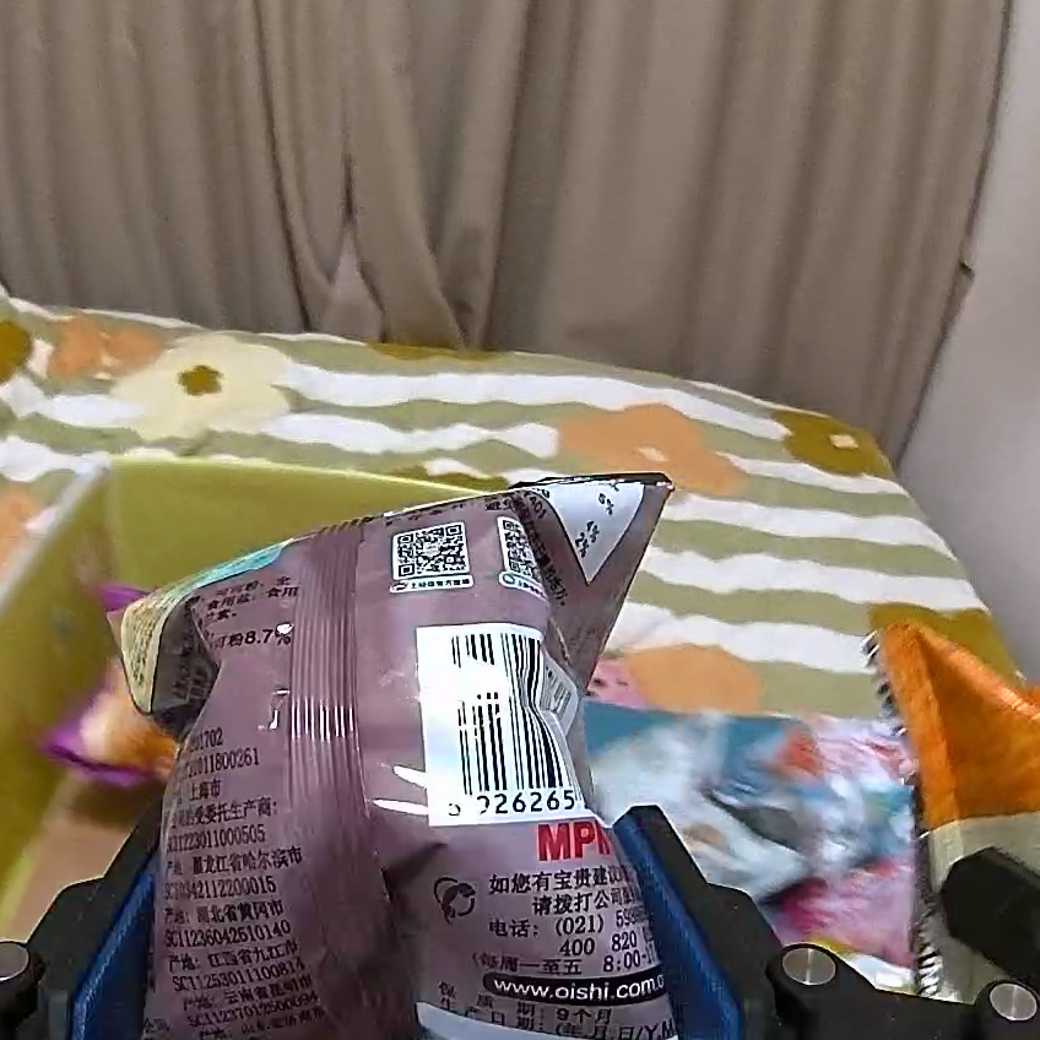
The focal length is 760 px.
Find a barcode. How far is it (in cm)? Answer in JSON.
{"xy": [500, 705], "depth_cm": 9.4}
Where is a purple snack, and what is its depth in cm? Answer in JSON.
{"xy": [391, 882], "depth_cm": 8.7}
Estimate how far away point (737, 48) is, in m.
0.915
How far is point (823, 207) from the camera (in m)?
1.093
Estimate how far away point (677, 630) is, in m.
0.796
